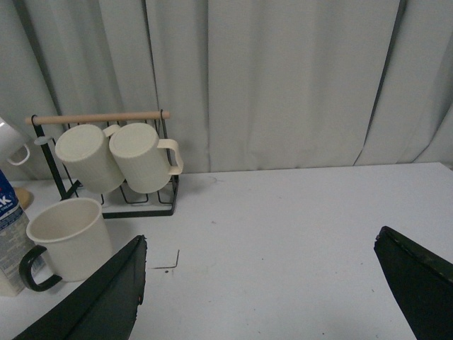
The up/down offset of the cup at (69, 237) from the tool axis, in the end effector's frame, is 18 cm down.
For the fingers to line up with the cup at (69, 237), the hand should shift 21 cm to the left.
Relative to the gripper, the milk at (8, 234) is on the left.
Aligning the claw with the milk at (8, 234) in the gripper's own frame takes 28 cm to the left and 17 cm down.
